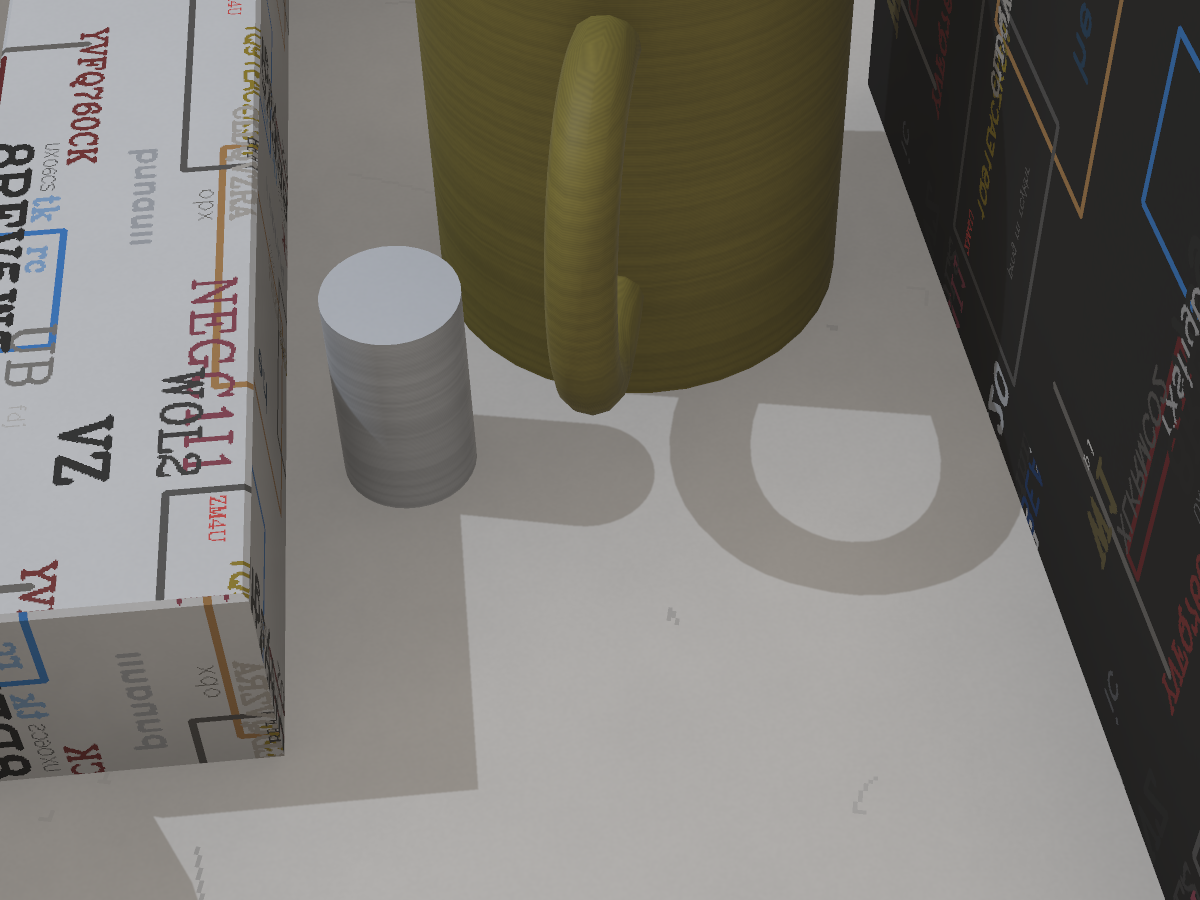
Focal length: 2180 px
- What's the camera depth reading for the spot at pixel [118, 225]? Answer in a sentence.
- The camera's distance to the spot at pixel [118, 225] comes out to 33.1 cm.
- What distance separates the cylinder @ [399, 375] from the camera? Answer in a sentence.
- From the lens, the cylinder @ [399, 375] is about 31.8 cm away.
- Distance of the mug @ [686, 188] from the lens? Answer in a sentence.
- From the lens, the mug @ [686, 188] is about 32.4 cm away.
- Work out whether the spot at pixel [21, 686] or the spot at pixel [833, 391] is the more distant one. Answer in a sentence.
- Of the spot at pixel [21, 686] and the spot at pixel [833, 391], the more distant from the viewpoint is the spot at pixel [833, 391].
